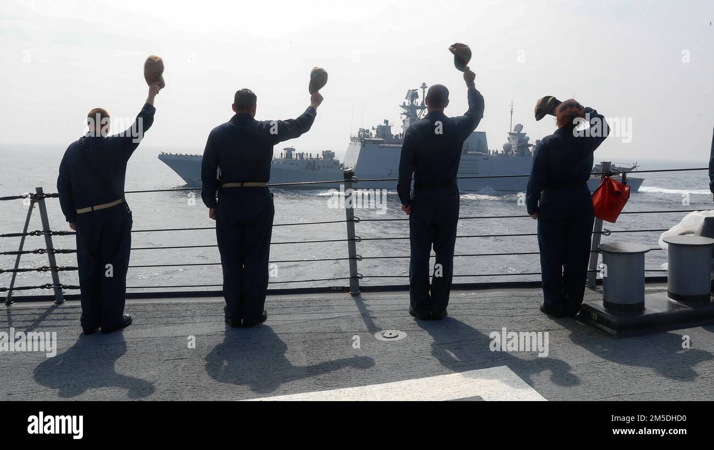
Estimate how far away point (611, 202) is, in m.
3.55
